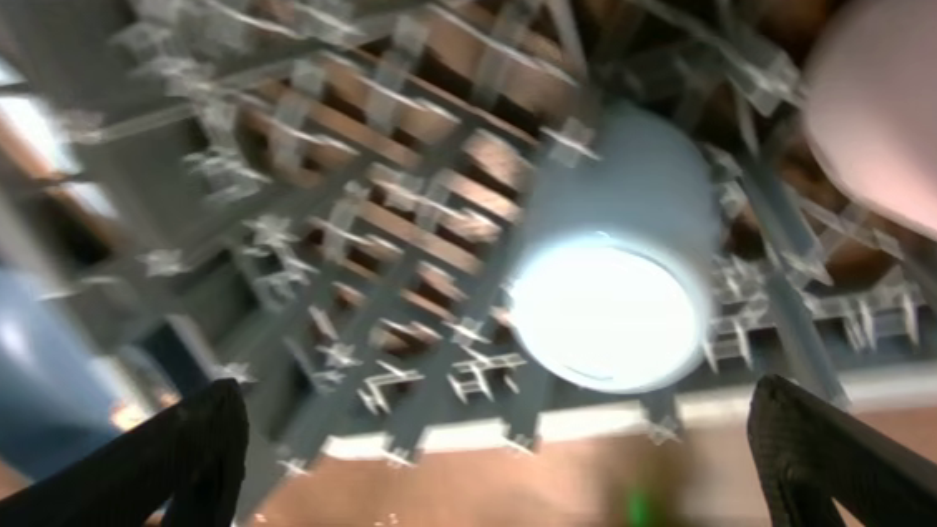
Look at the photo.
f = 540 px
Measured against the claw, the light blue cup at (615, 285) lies right.
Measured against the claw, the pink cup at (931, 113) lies right.
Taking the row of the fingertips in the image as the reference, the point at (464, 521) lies below it.
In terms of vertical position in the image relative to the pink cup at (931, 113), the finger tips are further down.
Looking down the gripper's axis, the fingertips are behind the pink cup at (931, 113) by 2 in.
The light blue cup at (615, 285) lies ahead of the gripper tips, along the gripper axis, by 2 in.
